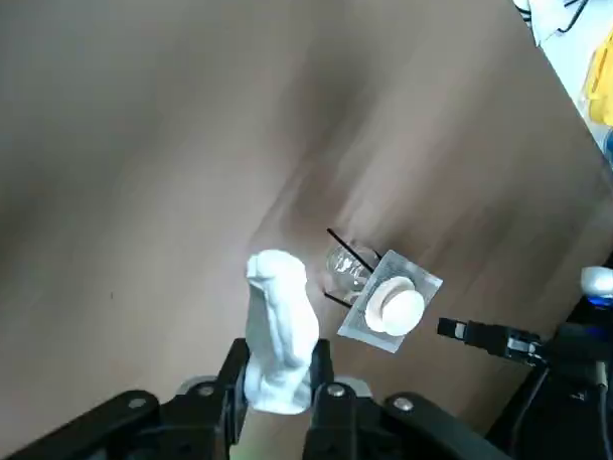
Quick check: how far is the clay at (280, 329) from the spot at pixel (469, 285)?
71.8 cm

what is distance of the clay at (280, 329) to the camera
13.4 cm

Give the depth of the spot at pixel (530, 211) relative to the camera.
78.3 cm

